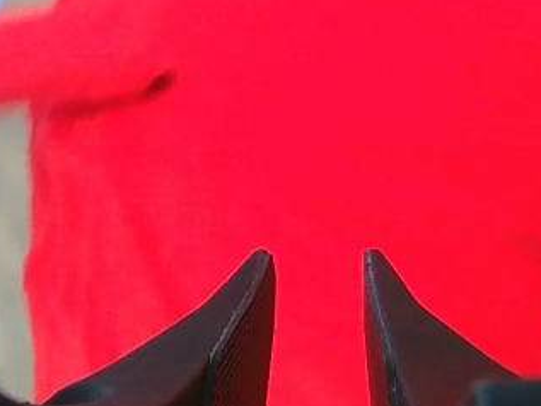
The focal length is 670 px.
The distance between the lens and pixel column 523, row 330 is 20 cm.
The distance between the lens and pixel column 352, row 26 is 26 cm.
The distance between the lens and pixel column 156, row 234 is 40 cm.
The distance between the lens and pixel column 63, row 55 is 42 cm.
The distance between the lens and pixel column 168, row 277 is 38 cm.
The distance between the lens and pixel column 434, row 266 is 23 cm.
